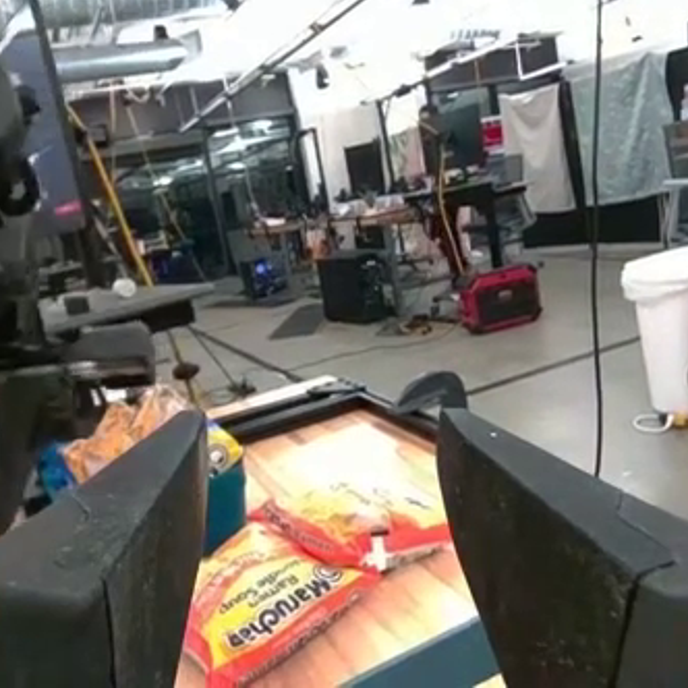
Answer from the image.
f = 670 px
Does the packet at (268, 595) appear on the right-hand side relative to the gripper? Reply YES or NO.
NO.

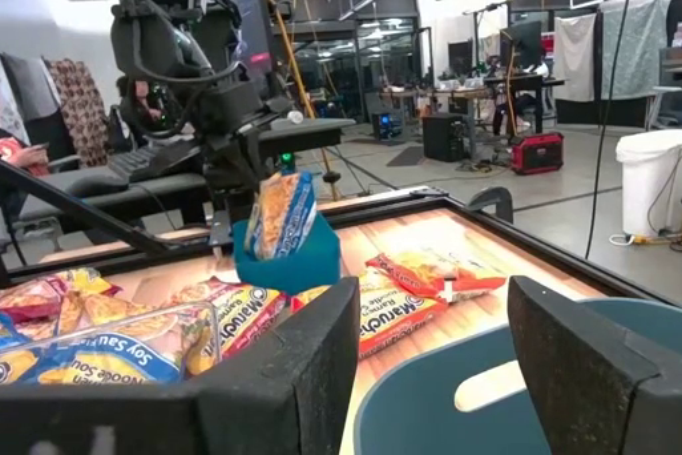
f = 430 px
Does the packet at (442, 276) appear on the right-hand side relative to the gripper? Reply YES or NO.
YES.

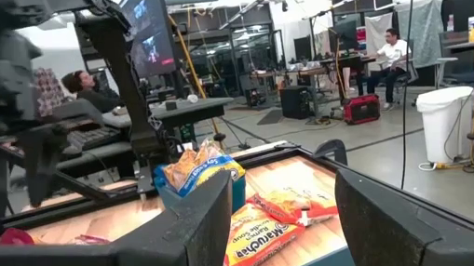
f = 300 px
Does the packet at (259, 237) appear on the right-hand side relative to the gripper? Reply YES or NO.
NO.

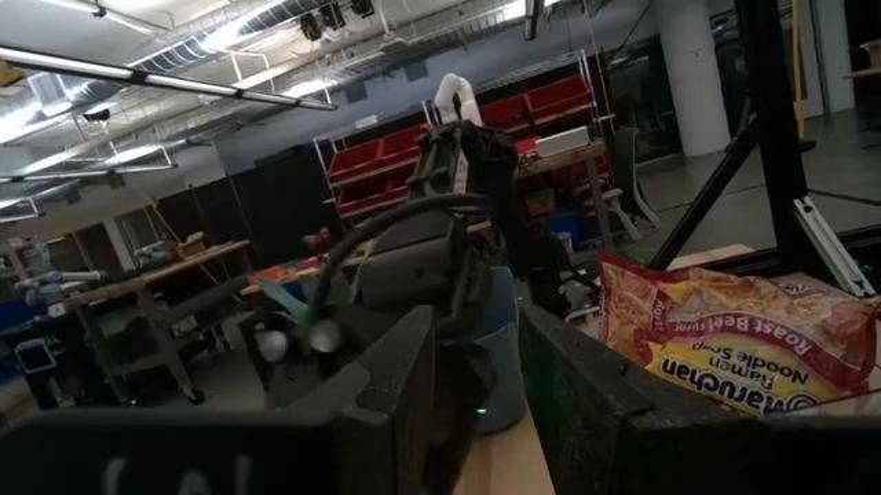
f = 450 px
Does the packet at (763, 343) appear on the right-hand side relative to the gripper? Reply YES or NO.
YES.

